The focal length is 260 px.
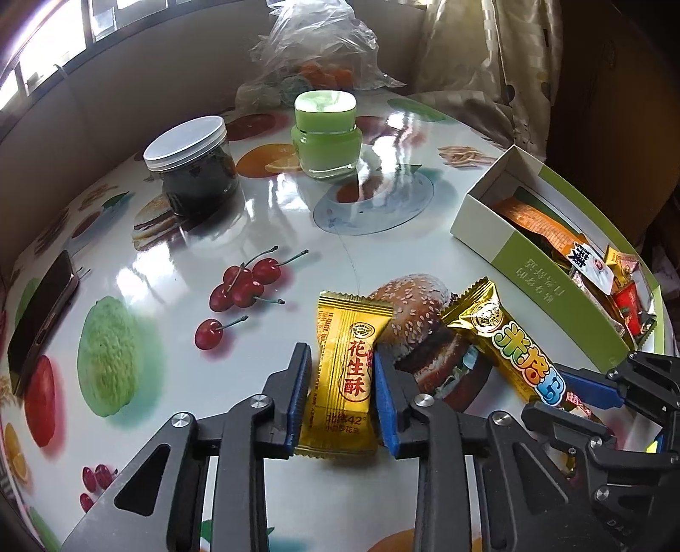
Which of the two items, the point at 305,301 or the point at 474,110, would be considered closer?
the point at 305,301

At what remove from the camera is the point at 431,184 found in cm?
20.4

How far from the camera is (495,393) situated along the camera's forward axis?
116 mm

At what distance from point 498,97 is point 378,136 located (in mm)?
484

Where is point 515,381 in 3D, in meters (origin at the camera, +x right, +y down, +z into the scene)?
(0.095, 0.052, 0.109)

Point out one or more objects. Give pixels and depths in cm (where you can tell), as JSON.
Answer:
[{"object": "clear plastic bag", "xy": [315, 55]}, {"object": "box", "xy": [489, 238], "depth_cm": 14.7}, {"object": "green jar", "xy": [327, 136], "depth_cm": 17.2}, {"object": "yellow peanut candy packet", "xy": [347, 374], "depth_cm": 10.4}, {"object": "phone", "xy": [43, 323]}, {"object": "white lid", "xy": [185, 141], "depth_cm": 14.6}]

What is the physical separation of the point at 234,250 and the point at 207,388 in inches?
3.56

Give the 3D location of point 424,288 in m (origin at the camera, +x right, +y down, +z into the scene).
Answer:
(0.052, 0.002, 0.150)

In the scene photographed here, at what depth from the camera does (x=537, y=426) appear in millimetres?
92

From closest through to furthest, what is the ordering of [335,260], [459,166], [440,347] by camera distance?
1. [440,347]
2. [335,260]
3. [459,166]

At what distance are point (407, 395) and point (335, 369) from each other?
0.112 ft

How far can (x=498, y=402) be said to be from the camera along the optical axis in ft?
0.37

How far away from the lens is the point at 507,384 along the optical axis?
0.12 m

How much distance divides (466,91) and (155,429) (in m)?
0.74

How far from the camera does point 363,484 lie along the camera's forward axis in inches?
3.75

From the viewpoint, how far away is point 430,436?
62mm

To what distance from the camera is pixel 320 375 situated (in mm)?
104

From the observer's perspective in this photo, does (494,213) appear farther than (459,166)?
No
